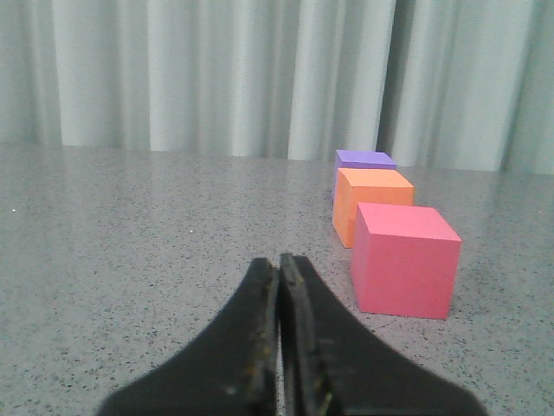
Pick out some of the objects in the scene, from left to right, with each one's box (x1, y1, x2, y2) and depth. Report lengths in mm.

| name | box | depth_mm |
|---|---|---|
| white curtain | [0, 0, 554, 173] | 697 |
| purple cube | [332, 150, 396, 200] | 483 |
| orange cube | [332, 168, 415, 248] | 376 |
| pink cube | [351, 203, 461, 319] | 284 |

